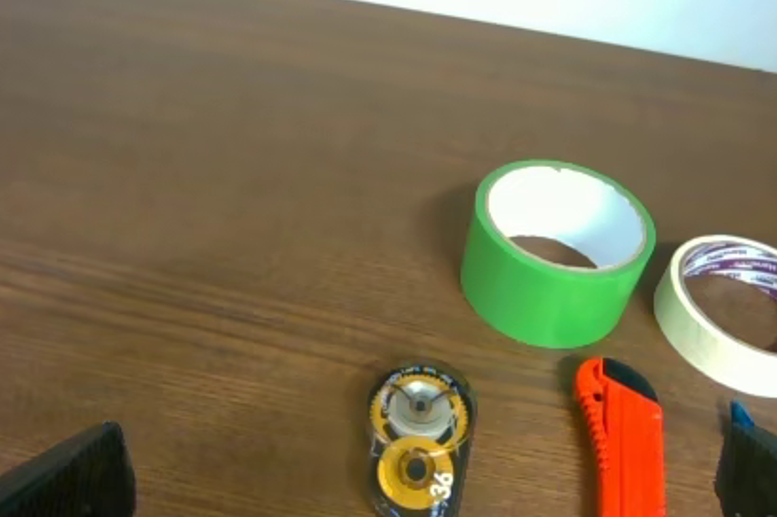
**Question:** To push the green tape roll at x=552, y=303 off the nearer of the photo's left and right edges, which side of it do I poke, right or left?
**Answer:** Left.

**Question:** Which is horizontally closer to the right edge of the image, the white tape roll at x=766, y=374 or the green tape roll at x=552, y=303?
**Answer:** The white tape roll.

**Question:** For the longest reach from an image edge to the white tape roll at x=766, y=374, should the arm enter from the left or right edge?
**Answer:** Left.

